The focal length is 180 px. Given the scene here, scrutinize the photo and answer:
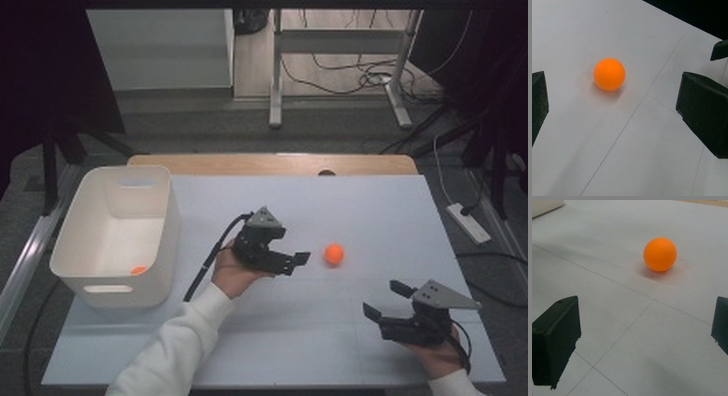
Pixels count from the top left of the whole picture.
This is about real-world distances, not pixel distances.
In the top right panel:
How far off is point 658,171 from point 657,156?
0.62 inches

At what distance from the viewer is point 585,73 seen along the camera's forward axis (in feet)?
0.78

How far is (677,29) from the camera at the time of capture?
392 mm

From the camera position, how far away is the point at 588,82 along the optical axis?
0.23 m

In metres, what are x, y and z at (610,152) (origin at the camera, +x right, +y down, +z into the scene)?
(-0.021, 0.058, 0.187)

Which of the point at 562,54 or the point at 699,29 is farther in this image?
the point at 699,29

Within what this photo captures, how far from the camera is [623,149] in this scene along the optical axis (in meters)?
0.19

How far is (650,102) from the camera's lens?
0.808 feet

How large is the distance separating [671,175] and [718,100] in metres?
0.14

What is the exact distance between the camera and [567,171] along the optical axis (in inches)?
6.31

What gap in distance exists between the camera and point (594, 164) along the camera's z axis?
6.82 inches

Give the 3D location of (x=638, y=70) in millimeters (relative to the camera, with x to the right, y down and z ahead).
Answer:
(12, -42, 277)

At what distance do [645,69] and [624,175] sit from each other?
6.49 inches

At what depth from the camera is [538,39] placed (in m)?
0.25

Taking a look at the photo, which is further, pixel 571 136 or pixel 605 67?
pixel 605 67

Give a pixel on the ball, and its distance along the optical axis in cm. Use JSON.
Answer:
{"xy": [608, 73], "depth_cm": 20.4}

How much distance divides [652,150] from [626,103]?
66 mm
